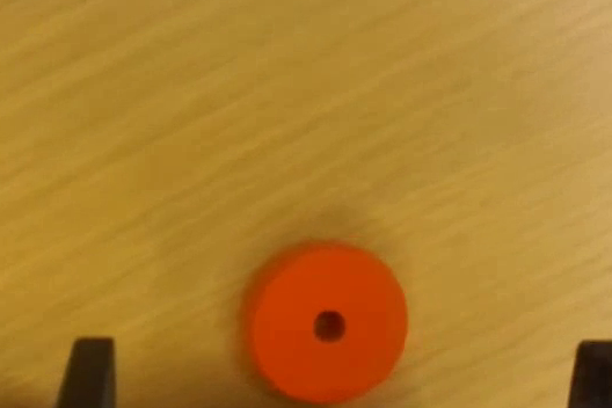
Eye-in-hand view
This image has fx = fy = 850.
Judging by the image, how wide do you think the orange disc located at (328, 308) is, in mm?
I'd estimate 37 mm.
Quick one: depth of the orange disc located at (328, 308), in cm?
It's 18.9 cm away.
